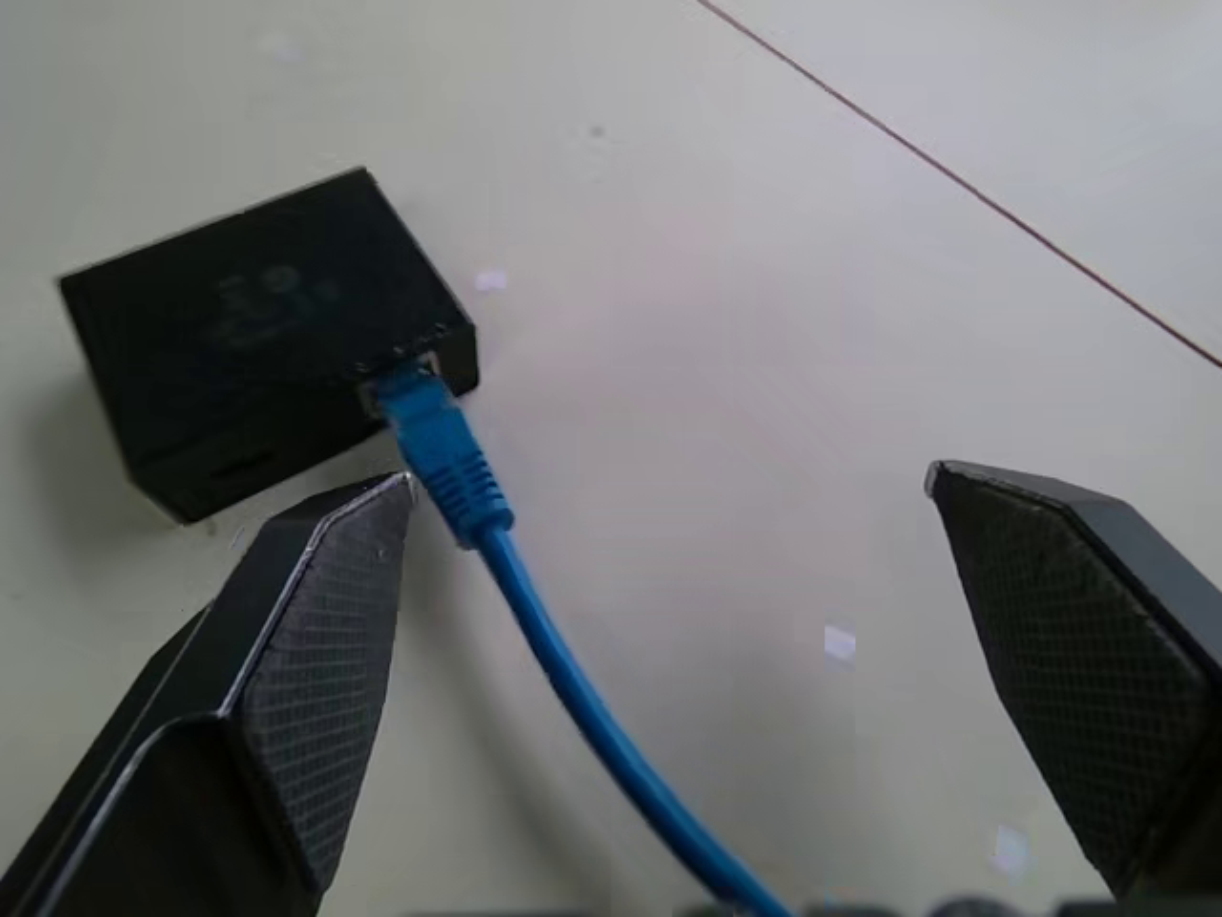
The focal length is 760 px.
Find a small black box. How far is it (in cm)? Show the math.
Pixel: (235, 339)
Edges: (106, 407), (442, 281)
Size in pixels = √((442 − 106)² + (407 − 281)²) = 359 px
Real size ≈ 6.0 cm
Depth = focal length × real size ÷ size in pixels = 760 × 6.0 ÷ 359 = 12.7 cm
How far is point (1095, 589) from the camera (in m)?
0.07
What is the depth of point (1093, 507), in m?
0.07
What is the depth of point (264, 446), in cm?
13.0
